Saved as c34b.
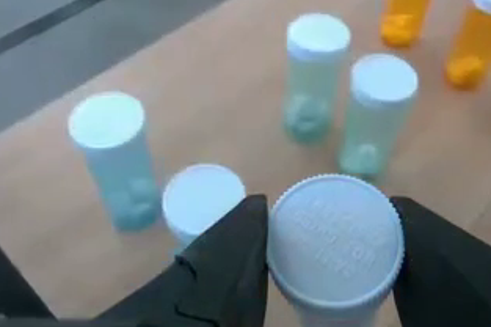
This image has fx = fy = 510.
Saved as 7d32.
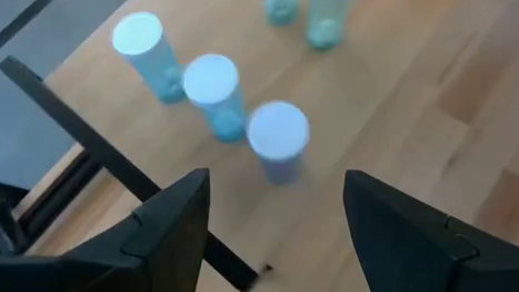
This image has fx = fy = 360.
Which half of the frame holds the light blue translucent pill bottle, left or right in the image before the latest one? Right
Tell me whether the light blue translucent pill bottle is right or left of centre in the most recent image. Left
